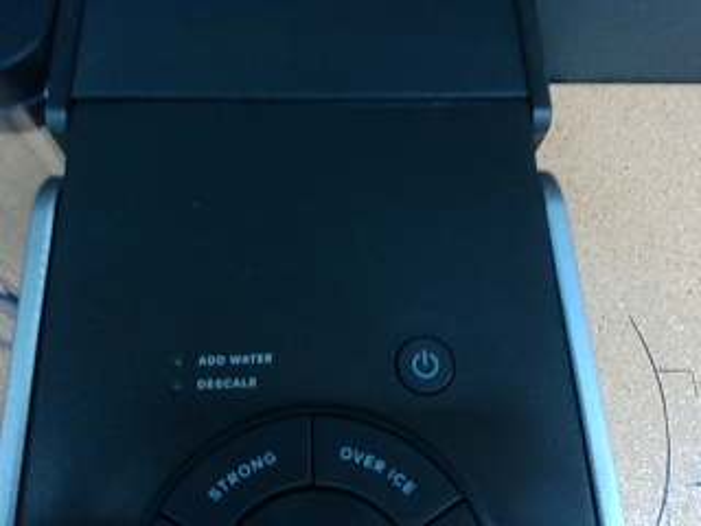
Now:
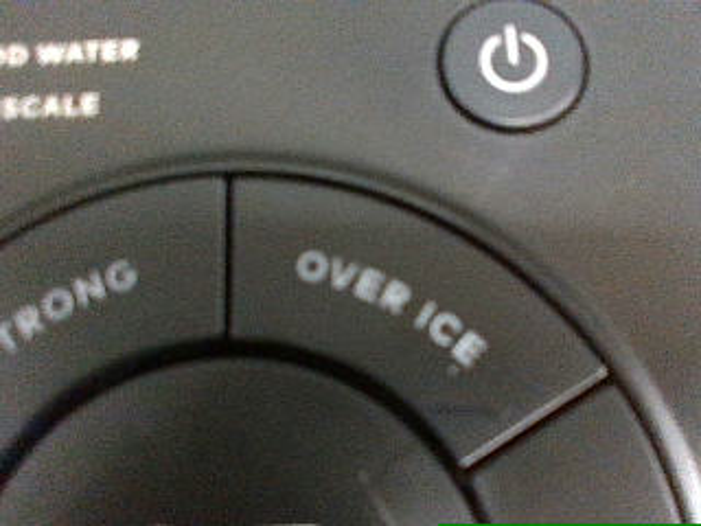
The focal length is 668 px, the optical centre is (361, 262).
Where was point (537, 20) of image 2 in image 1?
[435, 346]
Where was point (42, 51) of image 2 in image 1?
[231, 358]
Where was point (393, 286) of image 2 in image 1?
[378, 461]
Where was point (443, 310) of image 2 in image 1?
[398, 471]
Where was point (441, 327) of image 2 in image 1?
[397, 479]
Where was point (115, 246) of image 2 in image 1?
[267, 445]
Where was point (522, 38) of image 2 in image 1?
[428, 354]
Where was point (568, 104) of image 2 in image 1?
[448, 382]
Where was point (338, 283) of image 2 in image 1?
[356, 460]
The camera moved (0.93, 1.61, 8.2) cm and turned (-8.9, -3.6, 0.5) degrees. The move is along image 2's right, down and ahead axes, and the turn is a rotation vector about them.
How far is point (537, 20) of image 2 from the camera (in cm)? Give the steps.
Match in image 1: (435, 346)
Lens distortion: small
With the camera's turn undone = (435, 346) rotated by (8.9, 3.6, -0.5) degrees = (477, 241)
Disparity in y = 241 - 20 = 221 px
Pixels from centre = 241 - 262 = -21 px
Depth = (focal length · move down - pixels from centre · move ahead) / disparity = (668 · 1.61 - (-21) · 8.2) / 221 = (1075.48 - (-172.2)) / 221 = 1247.68 / 221 = 5.6 cm
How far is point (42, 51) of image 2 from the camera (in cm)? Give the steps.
Match in image 1: (231, 358)
Lens distortion: small
With the camera's turn undone = (231, 358) rotated by (8.9, 3.6, -0.5) degrees = (276, 254)
Disparity in x = 276 - 42 = 234 px
Pixels from centre = 276 - 361 = -85 px
Depth = (focal length · move right - pixels from centre · move ahead) / disparity = (668 · 0.93 - (-85) · 8.2) / 234 = (621.24 - (-697)) / 234 = 1318.24 / 234 = 5.6 cm
